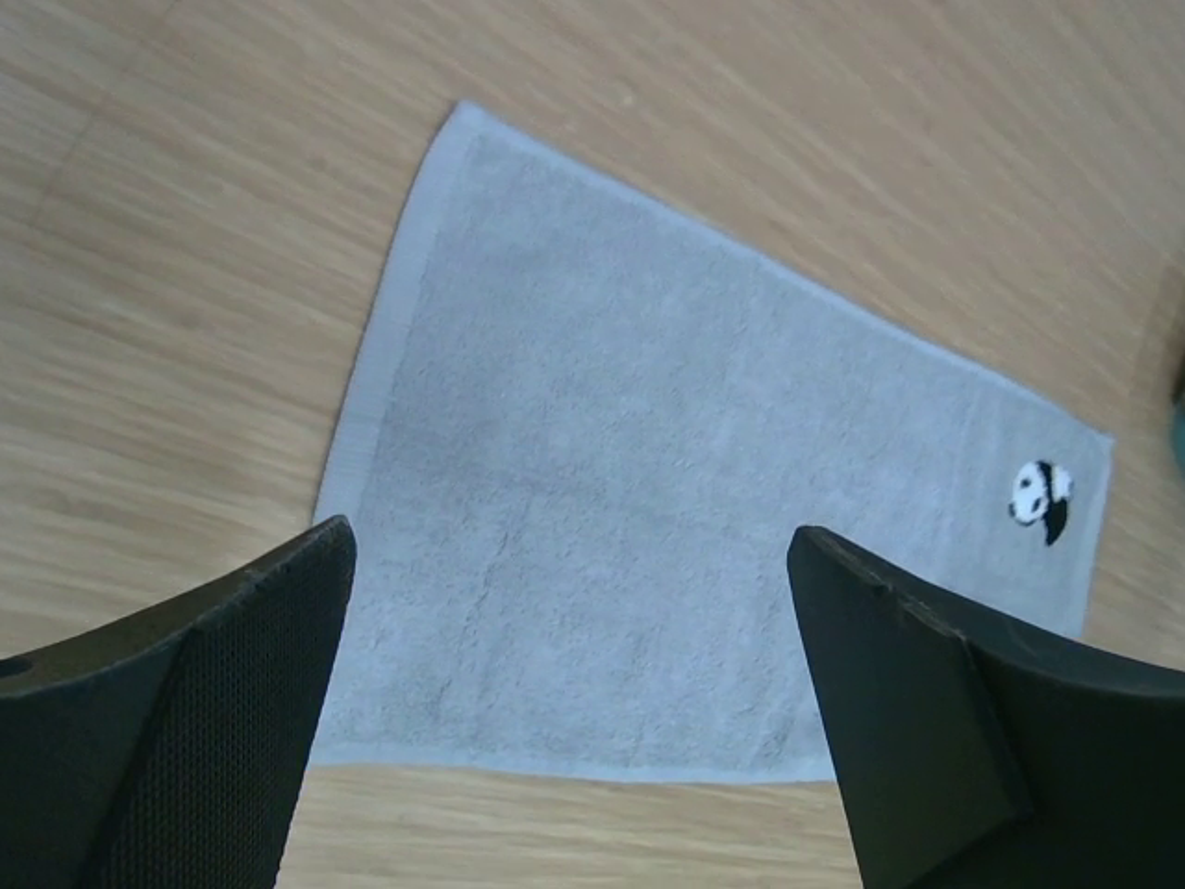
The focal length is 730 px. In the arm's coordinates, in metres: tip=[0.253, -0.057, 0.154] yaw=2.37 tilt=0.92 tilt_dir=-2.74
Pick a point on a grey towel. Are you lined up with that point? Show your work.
Grey towel: at (602, 408)
Going straight down, the gripper lands at: (405, 478)
Gap right in the image ≈ 0.085 m
Gap up in the image ≈ 0.027 m
Image right, in the arm's axes = (cos(yaw), sin(yaw)) = (cos(2.37), sin(2.37)) = (-0.717, 0.697)
Image up, in the arm's axes = (-sin(yaw), cos(yaw)) = (-0.697, -0.717)
Move = gap right × image right + gap up × image up = 0.085 × (-0.717, 0.697) + 0.027 × (-0.697, -0.717) = (-0.080, 0.040) m
Target = tip + move = (0.253, -0.057) + (-0.080, 0.040) = (0.173, -0.017) m
Length of the move = √((-0.080)² + 0.040²) = 0.089 m
Lined up (within 0.02 m)? 0.089 ≥ 0.02, so no
